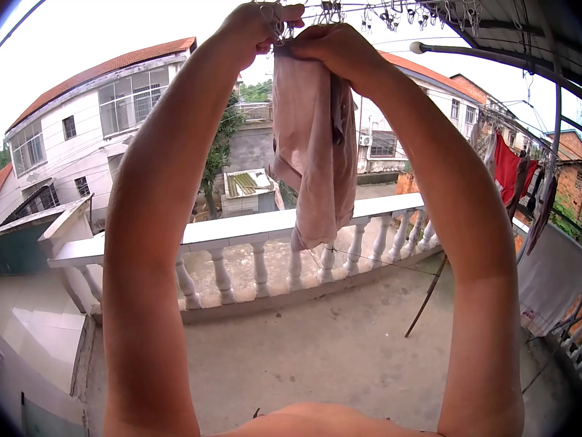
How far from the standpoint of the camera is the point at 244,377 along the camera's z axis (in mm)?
1164

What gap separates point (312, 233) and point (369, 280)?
1.895m

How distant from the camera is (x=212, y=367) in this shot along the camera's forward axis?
1208 mm

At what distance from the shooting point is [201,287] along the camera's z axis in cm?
558.9

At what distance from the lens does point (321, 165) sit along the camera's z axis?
24.8 centimetres

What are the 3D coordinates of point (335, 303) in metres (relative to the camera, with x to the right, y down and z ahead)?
(0.375, 0.707, 1.747)

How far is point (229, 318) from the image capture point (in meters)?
1.566

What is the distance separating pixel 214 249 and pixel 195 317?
68.2cm

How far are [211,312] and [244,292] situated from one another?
0.312 m

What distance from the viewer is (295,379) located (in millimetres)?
1186

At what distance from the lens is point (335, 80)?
213mm

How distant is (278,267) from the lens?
620.3 centimetres

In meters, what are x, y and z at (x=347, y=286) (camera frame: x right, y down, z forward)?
(0.500, 0.595, 1.859)

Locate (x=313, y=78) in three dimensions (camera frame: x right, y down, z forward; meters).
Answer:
(0.026, -0.159, 0.218)

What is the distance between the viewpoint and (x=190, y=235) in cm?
120.2
